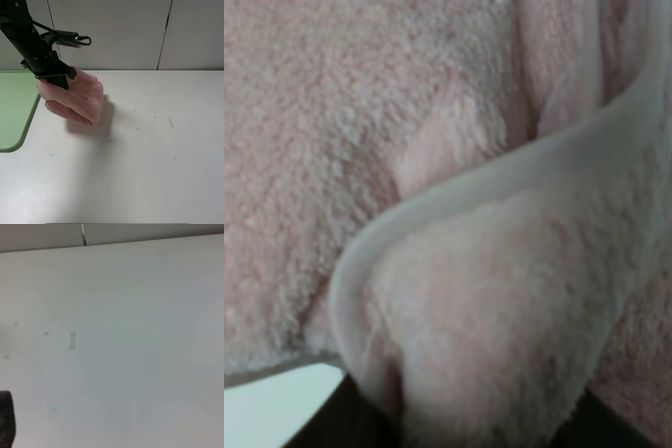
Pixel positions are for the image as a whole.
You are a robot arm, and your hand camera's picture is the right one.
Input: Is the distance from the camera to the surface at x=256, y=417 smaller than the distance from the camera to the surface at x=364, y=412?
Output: No
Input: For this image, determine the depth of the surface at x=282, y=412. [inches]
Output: 8.8 inches
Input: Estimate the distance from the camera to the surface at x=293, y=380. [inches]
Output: 8.7 inches
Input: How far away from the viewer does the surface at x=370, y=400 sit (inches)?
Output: 3.6 inches
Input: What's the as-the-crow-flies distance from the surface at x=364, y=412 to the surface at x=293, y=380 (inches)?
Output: 5.7 inches
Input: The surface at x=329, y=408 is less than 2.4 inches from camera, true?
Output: No
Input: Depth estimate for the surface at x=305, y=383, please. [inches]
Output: 8.7 inches
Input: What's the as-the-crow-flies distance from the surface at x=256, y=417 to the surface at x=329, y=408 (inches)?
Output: 5.9 inches
